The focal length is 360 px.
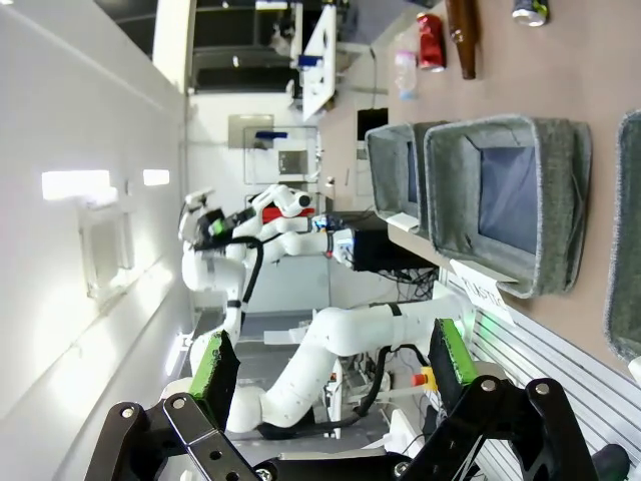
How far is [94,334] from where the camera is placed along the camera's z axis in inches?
91.01

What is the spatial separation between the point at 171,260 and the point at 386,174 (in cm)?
409.7

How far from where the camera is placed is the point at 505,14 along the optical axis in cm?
44.9

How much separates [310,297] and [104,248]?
9.827ft

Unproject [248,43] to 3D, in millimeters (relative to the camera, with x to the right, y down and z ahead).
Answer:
(-1152, -3068, 4804)

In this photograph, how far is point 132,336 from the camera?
3012mm

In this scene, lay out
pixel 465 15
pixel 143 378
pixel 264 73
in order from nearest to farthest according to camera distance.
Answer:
pixel 465 15 < pixel 143 378 < pixel 264 73

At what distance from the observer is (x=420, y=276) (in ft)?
7.003

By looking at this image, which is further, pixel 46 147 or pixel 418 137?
pixel 46 147

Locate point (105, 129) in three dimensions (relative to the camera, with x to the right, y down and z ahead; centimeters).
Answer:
(-191.7, -102.7, 265.7)

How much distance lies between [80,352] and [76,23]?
2418mm

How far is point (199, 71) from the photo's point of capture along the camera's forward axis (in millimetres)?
4868

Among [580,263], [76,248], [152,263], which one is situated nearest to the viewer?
[580,263]

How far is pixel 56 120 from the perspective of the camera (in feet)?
6.182

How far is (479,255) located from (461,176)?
0.463 ft

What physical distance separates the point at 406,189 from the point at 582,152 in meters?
0.537

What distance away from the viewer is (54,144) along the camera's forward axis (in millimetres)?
1889

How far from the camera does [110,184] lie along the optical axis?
9.138 ft

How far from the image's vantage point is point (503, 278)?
457 mm

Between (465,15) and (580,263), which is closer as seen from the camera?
(580,263)

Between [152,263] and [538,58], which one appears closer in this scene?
[538,58]

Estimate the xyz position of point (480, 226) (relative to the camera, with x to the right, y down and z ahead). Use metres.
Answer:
(0.272, -0.036, 0.599)

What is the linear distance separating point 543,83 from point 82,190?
2.852m
